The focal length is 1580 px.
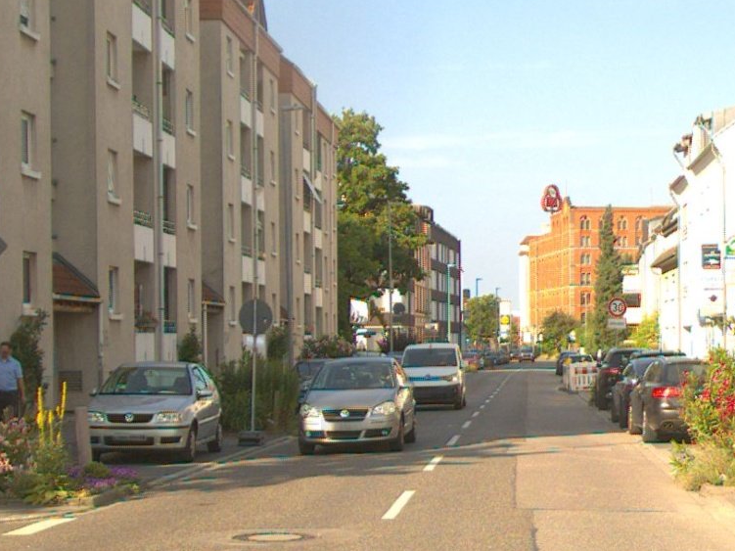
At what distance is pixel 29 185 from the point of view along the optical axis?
34.2 m

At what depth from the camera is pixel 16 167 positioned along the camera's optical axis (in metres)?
33.4

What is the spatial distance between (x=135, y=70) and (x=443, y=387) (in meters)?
12.0

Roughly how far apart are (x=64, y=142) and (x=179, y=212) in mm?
9203

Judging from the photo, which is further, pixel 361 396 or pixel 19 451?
pixel 361 396

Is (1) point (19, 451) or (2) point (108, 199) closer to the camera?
(1) point (19, 451)

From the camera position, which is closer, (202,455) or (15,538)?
(15,538)

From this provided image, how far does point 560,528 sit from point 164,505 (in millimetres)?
4884

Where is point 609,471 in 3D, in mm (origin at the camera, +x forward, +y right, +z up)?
(19703, 3038, -2358)

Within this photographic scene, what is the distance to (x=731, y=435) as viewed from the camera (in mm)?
17112

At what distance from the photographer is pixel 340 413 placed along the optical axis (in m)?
25.3

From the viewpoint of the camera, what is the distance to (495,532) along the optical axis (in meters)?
13.2

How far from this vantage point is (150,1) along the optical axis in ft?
149

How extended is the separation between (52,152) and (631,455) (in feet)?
66.9

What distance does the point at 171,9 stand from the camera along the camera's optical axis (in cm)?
4818

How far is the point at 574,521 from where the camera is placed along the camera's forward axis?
46.4 ft

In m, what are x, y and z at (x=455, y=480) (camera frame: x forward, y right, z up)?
(18.87, 1.05, -2.34)

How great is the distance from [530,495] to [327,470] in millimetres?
4863

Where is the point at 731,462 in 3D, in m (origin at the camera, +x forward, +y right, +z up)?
(17.31, 4.06, -1.99)

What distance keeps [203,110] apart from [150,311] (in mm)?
12012

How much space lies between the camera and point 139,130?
143 ft

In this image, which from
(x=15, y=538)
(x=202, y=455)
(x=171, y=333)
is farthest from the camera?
(x=171, y=333)

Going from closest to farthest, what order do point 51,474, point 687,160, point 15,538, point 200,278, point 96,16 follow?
point 15,538, point 51,474, point 96,16, point 200,278, point 687,160
